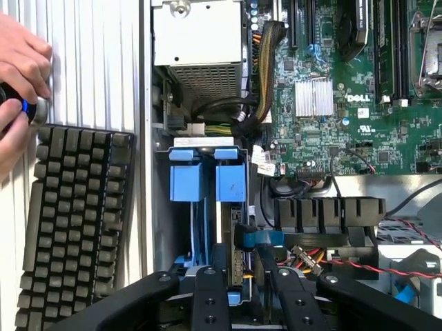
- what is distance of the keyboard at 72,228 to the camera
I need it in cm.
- about 34.3cm
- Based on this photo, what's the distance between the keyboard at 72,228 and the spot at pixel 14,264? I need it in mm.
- about 128mm
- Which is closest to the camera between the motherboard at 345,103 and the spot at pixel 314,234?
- the spot at pixel 314,234
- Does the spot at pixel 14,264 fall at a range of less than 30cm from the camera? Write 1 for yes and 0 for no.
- 0
